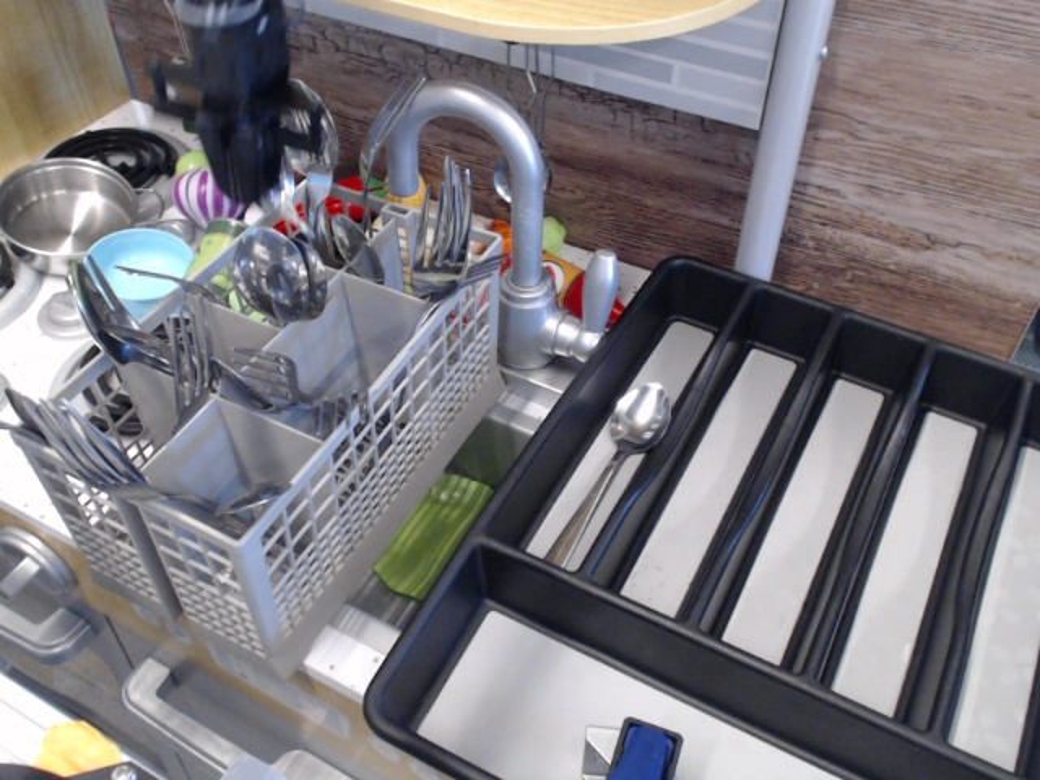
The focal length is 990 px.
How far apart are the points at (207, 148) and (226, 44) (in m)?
0.064
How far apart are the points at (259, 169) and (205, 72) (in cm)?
5.5
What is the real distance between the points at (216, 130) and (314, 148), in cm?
5.3
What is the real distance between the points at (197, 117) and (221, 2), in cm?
6.8
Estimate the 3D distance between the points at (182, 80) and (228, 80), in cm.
3.1
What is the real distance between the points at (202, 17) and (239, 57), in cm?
2.6
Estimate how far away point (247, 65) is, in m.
0.490
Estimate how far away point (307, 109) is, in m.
0.495
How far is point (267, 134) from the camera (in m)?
0.516
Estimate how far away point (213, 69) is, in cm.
49.2
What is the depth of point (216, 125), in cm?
51.5
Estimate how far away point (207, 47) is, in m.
0.485
